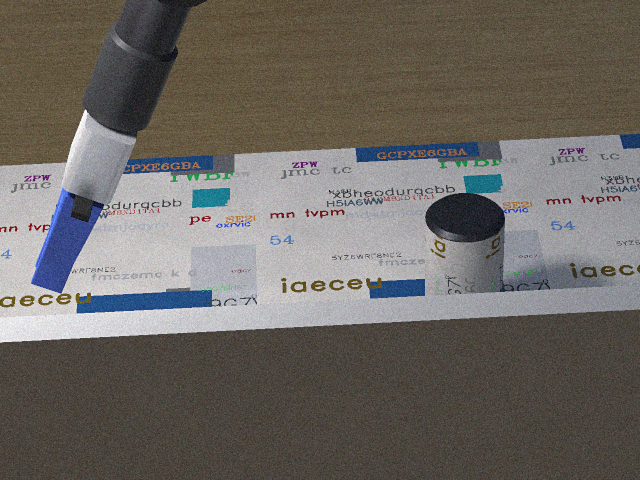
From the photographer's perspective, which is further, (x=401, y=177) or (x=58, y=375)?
(x=401, y=177)

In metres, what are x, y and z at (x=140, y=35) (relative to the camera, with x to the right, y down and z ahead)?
(-0.118, -0.135, 1.254)

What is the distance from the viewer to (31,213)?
1.802 metres

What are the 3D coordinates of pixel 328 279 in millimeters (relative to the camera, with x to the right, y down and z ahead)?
(8, 35, 1709)

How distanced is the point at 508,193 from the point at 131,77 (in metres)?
0.620

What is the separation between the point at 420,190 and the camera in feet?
5.943

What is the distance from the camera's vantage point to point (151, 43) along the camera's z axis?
125.6cm

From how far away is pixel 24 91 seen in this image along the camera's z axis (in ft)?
10.298

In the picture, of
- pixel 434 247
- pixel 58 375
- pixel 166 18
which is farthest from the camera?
pixel 434 247

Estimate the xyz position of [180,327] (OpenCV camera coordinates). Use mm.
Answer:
(-72, 45, 983)

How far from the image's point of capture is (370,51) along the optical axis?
3.202 m

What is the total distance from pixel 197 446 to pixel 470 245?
0.571 metres

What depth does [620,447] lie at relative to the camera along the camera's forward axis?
3.417 feet

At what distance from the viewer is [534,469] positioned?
41.31 inches

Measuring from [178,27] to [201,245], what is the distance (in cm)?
51.6

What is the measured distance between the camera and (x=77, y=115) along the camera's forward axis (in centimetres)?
307.7

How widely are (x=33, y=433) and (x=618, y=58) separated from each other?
7.461ft

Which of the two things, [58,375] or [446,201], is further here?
[446,201]

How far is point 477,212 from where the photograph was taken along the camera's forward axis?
62.12 inches

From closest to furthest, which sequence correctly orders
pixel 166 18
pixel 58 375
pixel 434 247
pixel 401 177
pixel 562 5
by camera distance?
pixel 58 375, pixel 166 18, pixel 434 247, pixel 401 177, pixel 562 5

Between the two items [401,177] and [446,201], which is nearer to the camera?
[446,201]

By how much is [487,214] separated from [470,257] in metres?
0.040

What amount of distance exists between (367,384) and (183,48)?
89.50 inches
